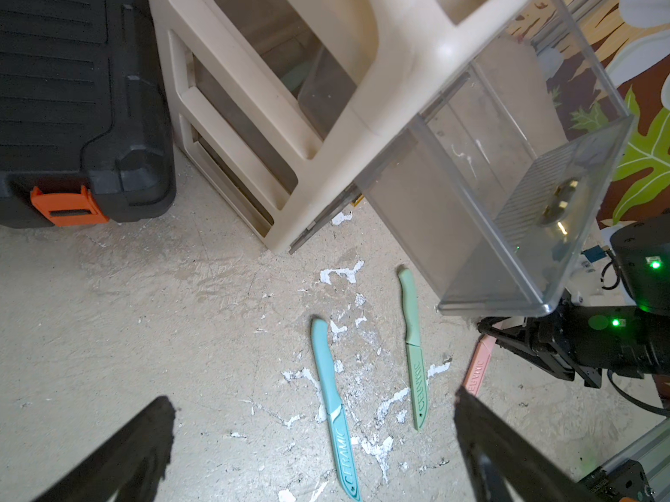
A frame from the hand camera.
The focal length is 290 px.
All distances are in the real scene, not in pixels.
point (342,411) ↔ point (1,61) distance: 386 mm.
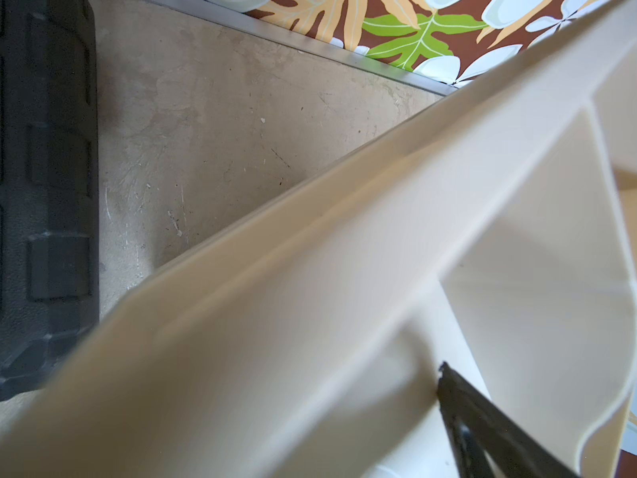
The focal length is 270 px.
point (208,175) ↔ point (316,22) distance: 253 mm.
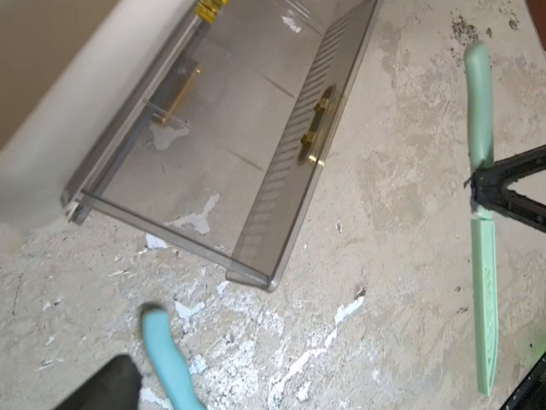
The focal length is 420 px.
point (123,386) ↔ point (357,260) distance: 323 mm.
